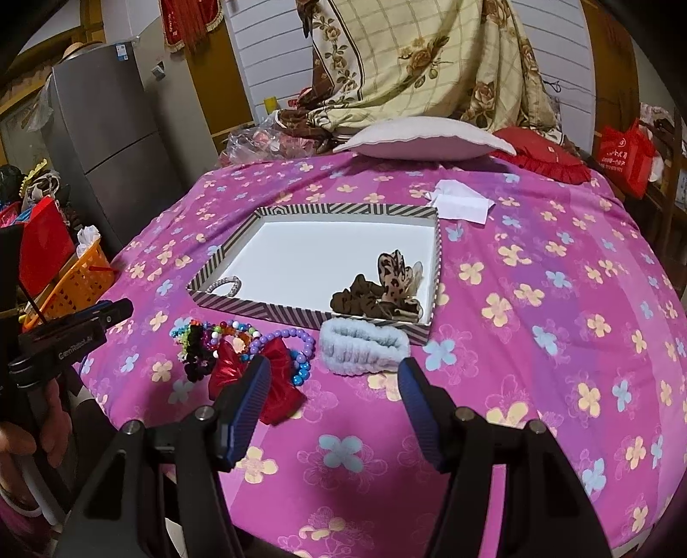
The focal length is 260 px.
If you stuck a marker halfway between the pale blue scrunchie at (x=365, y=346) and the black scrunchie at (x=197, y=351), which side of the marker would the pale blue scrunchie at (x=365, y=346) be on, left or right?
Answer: Right.
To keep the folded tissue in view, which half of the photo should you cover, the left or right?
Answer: Left.
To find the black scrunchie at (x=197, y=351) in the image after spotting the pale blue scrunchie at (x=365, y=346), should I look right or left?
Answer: Left.
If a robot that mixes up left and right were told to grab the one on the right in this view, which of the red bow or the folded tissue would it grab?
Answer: The red bow.
